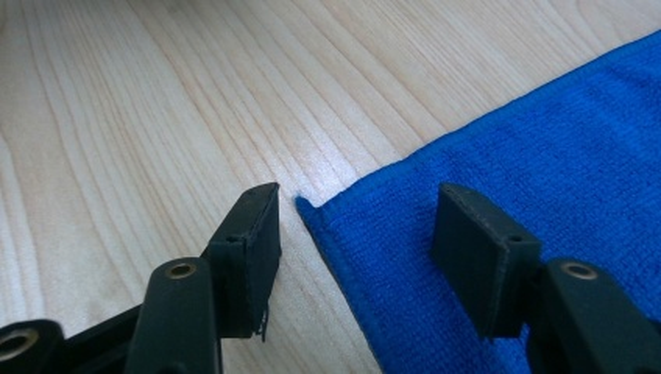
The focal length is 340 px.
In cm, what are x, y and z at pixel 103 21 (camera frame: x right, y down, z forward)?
(-10.4, -7.6, 15.5)

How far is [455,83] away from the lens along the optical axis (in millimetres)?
139

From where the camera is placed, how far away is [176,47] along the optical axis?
148 millimetres

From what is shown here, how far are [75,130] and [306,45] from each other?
0.322ft

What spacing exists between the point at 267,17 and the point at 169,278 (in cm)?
13.3

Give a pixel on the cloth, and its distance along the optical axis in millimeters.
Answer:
(544, 156), 123 millimeters

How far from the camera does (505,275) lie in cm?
6.5

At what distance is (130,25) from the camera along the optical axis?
15.3 centimetres

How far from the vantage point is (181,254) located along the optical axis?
0.11m

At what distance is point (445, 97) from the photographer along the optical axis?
0.14 m

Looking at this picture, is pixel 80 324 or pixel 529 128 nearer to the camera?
pixel 80 324

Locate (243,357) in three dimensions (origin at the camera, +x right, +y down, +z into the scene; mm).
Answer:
(-25, 49, 97)

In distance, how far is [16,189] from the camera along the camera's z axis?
4.69 inches

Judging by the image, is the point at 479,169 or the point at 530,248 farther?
the point at 479,169

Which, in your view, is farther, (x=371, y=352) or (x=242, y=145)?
(x=242, y=145)

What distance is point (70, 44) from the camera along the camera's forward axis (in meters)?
0.15

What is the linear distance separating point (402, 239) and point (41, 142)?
5.45 inches

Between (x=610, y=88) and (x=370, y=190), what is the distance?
109mm
